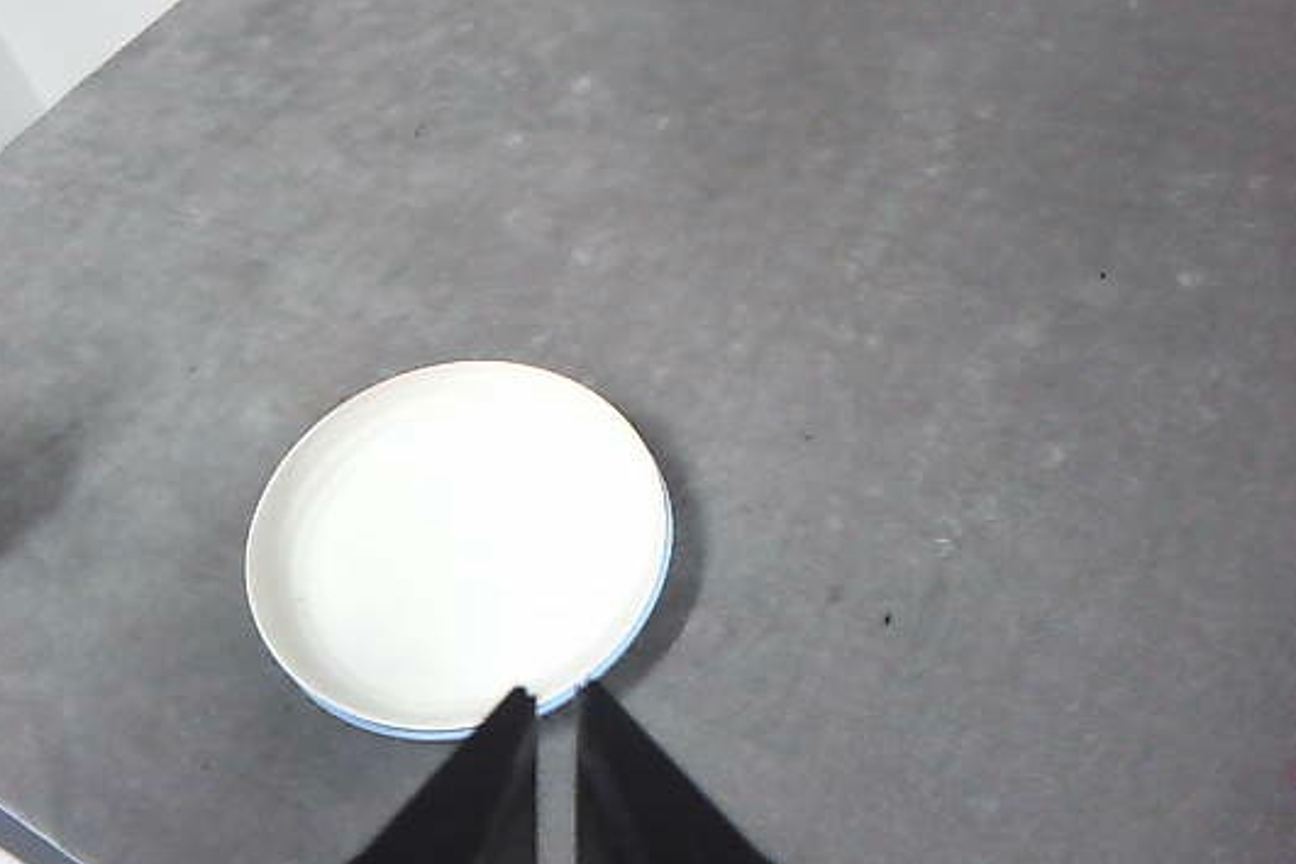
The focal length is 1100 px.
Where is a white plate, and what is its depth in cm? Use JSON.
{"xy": [464, 535], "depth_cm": 54.3}
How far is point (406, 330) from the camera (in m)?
0.66
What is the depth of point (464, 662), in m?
0.50
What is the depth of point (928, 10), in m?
0.75
